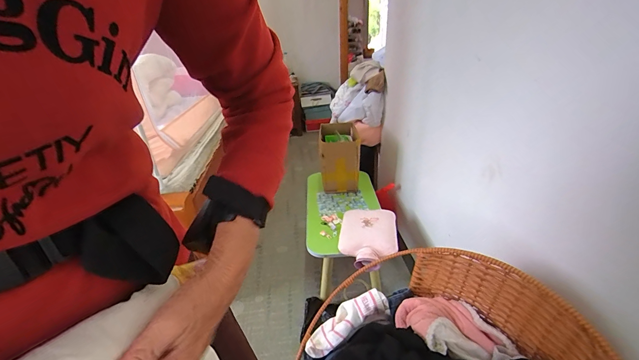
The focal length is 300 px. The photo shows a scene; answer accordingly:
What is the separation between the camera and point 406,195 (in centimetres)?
118.9

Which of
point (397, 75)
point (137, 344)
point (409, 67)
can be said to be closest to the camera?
point (137, 344)

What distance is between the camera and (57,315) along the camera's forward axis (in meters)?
0.206

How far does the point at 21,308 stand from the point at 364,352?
436mm

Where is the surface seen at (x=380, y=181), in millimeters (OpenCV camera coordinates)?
(311, 9, 1551)

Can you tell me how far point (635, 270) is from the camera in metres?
0.421

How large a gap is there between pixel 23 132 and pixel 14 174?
0.080 ft

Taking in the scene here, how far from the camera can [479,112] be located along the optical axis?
0.642m

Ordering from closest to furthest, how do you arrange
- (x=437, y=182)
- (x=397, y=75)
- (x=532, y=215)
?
(x=532, y=215) < (x=437, y=182) < (x=397, y=75)

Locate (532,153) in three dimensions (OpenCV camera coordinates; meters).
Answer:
(0.359, -0.044, 0.510)

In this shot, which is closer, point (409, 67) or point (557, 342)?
point (557, 342)

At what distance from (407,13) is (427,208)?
0.675 m

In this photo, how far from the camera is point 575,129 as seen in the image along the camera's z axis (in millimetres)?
356

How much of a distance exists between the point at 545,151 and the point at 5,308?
623 mm

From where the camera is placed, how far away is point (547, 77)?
13.85 inches

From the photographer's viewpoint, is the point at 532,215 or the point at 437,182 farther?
the point at 437,182

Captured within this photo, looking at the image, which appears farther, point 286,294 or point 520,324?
point 286,294

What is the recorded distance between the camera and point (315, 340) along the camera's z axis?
23.85 inches

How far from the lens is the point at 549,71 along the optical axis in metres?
0.337

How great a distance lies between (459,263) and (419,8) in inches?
31.68

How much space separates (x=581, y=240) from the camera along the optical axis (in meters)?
0.480

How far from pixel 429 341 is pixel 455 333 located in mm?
54

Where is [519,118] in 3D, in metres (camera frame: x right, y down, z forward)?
(0.331, -0.102, 0.502)
